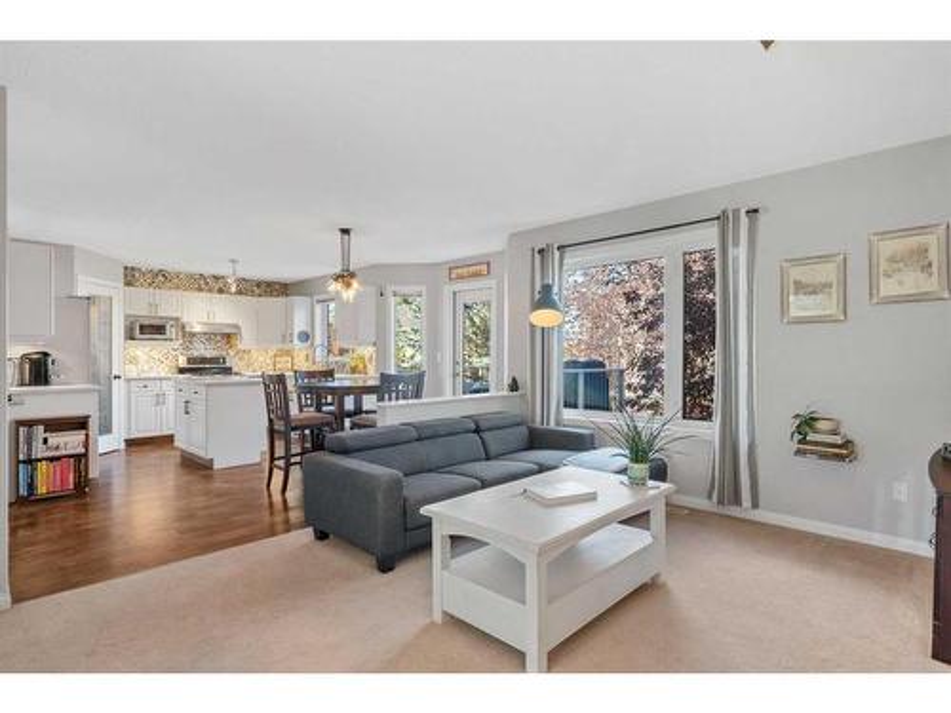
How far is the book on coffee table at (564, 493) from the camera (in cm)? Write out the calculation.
Endpoints: (527, 497), (595, 489)
True span ≈ 34.0 cm
Apparent span = √((595 − 527)² + (497 − 489)²) = 68 px
Focal length ≈ 500 px
Depth = focal length × true span ÷ apparent span = 500 × 34.0 ÷ 68 = 250.0 cm
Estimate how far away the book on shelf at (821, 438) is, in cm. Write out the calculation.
Endpoints: (800, 438), (847, 440)
True span ≈ 30.9 cm
Apparent span = √((847 − 800)² + (440 − 438)²) = 47 px
Depth = focal length × true span ÷ apparent span = 500 × 30.9 ÷ 47 = 328.7 cm
